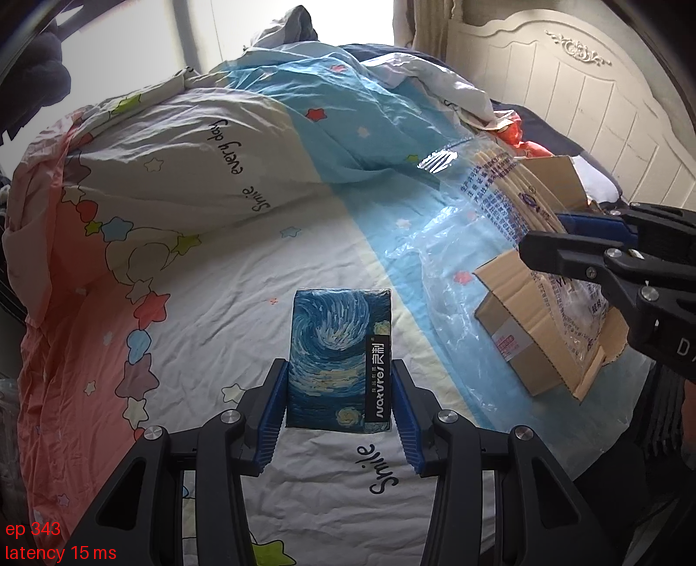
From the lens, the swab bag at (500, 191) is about 9.8 centimetres away.
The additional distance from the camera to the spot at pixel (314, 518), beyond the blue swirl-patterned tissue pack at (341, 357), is 11.4 centimetres.
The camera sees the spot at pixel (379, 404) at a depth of 10.3 centimetres.
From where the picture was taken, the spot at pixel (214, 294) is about 39.2 centimetres away.
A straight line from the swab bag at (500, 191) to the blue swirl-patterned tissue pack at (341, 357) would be 10.3 centimetres long.
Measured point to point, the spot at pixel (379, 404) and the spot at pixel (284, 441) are 22.5 centimetres apart.
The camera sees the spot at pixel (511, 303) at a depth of 17.7 centimetres.
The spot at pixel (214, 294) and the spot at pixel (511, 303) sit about 39.5 centimetres from each other.
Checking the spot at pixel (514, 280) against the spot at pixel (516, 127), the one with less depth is the spot at pixel (514, 280).
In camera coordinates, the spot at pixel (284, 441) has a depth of 27.4 centimetres.
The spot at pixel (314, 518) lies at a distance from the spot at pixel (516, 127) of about 90.1 centimetres.
